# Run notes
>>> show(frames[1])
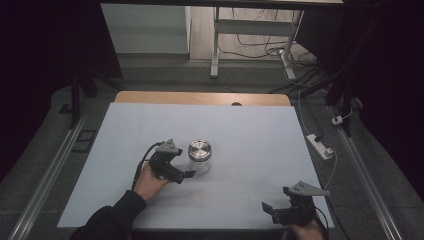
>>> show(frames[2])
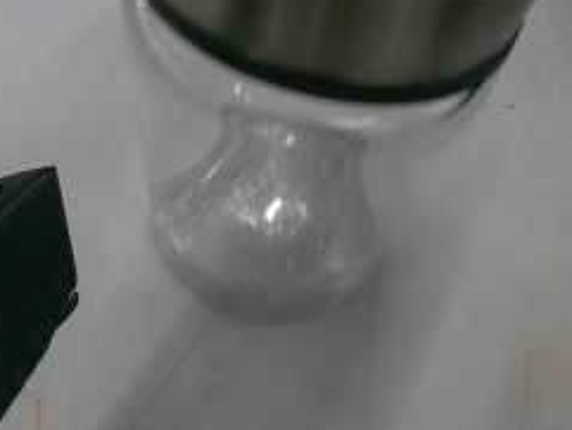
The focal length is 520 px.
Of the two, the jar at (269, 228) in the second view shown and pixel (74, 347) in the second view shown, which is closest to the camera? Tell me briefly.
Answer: Pretty sure it's pixel (74, 347) in the second view shown.
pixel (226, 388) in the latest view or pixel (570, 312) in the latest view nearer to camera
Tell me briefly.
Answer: Looks like pixel (226, 388) in the latest view.
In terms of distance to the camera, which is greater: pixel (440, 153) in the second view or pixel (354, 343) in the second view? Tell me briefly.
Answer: It would be pixel (440, 153) in the second view.
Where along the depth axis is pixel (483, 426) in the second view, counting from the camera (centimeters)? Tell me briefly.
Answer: 14.1 cm from the camera.
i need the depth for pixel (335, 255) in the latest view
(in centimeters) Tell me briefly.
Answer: Depth: 16.5 cm.
